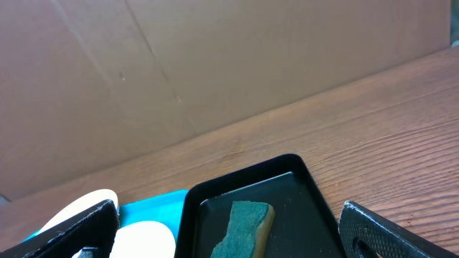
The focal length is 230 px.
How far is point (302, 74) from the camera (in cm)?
57.5
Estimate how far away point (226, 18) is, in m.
0.52
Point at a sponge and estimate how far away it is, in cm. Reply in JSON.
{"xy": [242, 244], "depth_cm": 26.4}
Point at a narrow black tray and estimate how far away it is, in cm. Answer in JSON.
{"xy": [276, 183], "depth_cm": 35.6}
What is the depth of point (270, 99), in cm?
60.7
